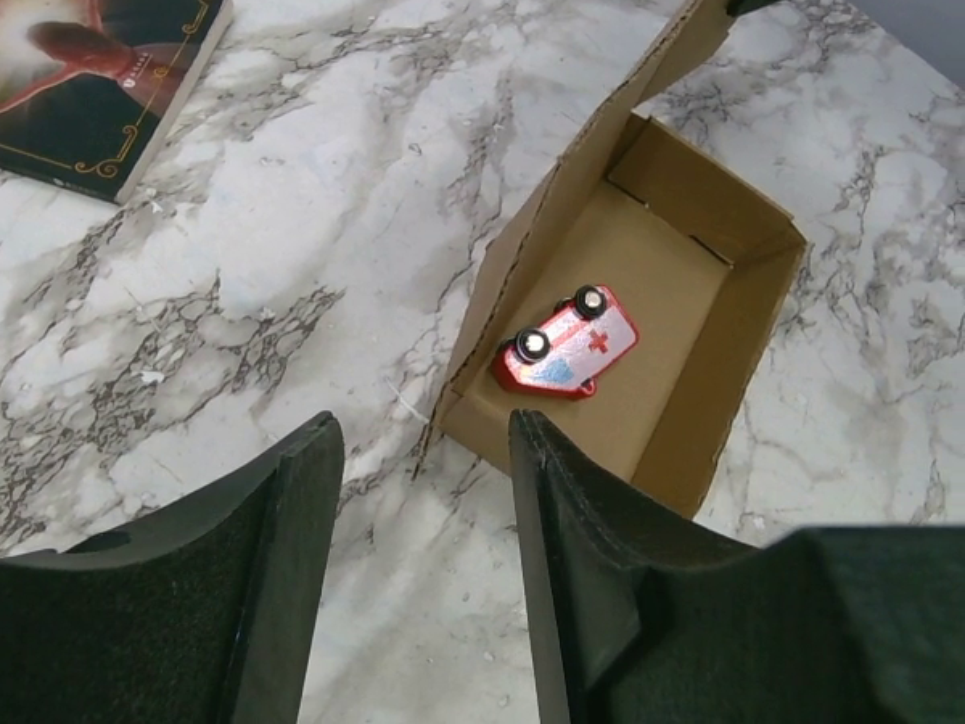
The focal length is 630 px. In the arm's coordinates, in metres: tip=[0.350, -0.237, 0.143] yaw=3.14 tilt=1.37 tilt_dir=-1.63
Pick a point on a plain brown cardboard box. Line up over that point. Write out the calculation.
Plain brown cardboard box: pixel (637, 216)
Going straight down, the gripper lands at: (359, 535)
Gap right in the picture ≈ 0.143 m
Gap up in the picture ≈ 0.177 m
Picture right, in the arm's axes = (cos(yaw), sin(yaw)) = (cos(3.14), sin(3.14)) = (-1.000, 0.002)
Picture up, in the arm's axes = (-sin(yaw), cos(yaw)) = (-0.002, -1.000)
Move = gap right × picture right + gap up × picture up = 0.143 × (-1.000, 0.002) + 0.177 × (-0.002, -1.000) = (-0.143, -0.177) m
Goal = tip + move = (0.350, -0.237) + (-0.143, -0.177) = (0.207, -0.414) m
Length of the move = √((-0.143)² + (-0.177)²) = 0.228 m
Already lined up (within 0.02 m)? 0.228 ≥ 0.02, so no
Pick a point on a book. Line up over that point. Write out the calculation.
Book: pixel (73, 55)
Going straight down, the gripper lands at: (359, 535)
Gap right in the picture ≈ -0.157 m
Gap up in the picture ≈ 0.219 m
Picture right, in the arm's axes = (cos(yaw), sin(yaw)) = (cos(3.14), sin(3.14)) = (-1.000, 0.002)
Picture up, in the arm's axes = (-sin(yaw), cos(yaw)) = (-0.002, -1.000)
Move = gap right × picture right + gap up × picture up = -0.157 × (-1.000, 0.002) + 0.219 × (-0.002, -1.000) = (0.157, -0.219) m
Goal = tip + move = (0.350, -0.237) + (0.157, -0.219) = (0.507, -0.456) m
Length of the move = √(0.157² + (-0.219)²) = 0.269 m
Already lined up (within 0.02 m)? 0.269 ≥ 0.02, so no
